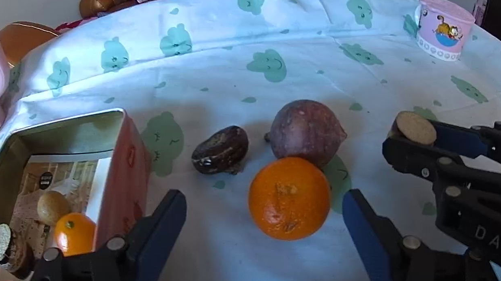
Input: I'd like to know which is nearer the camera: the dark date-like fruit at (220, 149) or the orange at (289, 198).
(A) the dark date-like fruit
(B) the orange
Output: B
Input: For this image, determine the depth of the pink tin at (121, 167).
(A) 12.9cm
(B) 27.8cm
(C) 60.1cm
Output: A
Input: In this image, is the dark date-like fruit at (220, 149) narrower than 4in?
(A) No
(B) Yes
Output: B
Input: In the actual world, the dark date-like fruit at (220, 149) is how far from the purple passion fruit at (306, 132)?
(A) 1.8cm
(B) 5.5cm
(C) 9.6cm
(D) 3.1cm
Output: B
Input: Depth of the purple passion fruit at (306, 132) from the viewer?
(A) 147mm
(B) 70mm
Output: A
